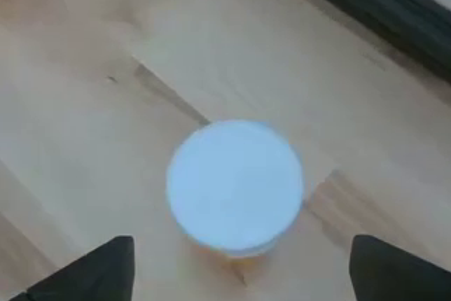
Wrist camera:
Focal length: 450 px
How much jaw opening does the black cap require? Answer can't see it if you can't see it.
can't see it

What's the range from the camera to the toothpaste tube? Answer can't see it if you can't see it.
can't see it

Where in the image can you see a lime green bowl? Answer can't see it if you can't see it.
can't see it

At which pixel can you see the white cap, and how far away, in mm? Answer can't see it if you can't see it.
column 234, row 186, 149 millimeters

